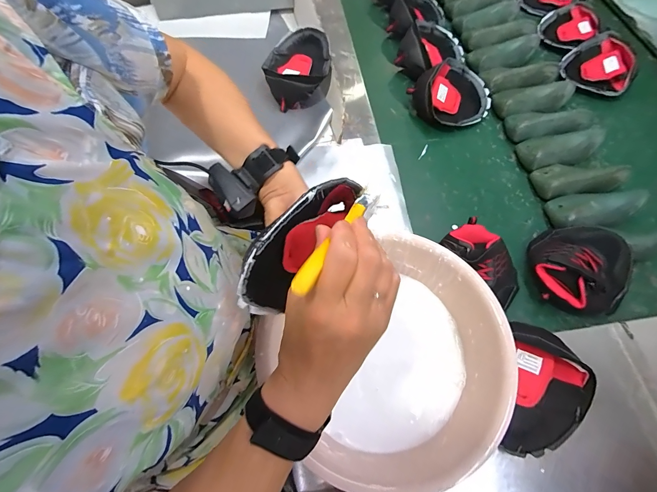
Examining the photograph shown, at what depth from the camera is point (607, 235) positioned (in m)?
0.541

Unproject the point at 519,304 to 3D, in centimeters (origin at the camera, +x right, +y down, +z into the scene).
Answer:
(34.0, 10.5, 56.6)

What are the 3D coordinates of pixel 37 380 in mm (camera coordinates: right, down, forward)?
(-156, 72, 170)

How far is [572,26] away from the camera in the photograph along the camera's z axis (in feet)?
2.867

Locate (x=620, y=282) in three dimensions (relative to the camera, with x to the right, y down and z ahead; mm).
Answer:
(483, 60, 524)

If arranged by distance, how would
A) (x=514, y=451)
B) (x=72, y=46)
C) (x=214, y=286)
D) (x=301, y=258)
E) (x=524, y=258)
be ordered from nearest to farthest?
1. (x=72, y=46)
2. (x=214, y=286)
3. (x=301, y=258)
4. (x=514, y=451)
5. (x=524, y=258)

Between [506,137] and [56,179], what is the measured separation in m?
0.834

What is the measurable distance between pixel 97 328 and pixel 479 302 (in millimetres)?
413

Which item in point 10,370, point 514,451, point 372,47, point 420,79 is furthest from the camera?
point 372,47

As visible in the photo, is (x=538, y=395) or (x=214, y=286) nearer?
(x=214, y=286)

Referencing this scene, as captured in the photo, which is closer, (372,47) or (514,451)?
(514,451)

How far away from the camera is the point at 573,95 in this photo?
0.806m

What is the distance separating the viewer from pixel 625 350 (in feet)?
1.652

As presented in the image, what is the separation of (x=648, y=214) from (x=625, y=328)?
10.80 inches

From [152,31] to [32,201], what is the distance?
22.1 cm

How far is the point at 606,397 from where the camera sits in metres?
0.474

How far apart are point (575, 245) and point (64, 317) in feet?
2.255

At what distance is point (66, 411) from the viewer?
6.91 inches

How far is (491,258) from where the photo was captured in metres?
0.533

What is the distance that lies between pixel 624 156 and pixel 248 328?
0.904 m

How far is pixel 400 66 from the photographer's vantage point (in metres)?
0.823

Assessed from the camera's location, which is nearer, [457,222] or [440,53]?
[457,222]

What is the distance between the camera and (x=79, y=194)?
205mm
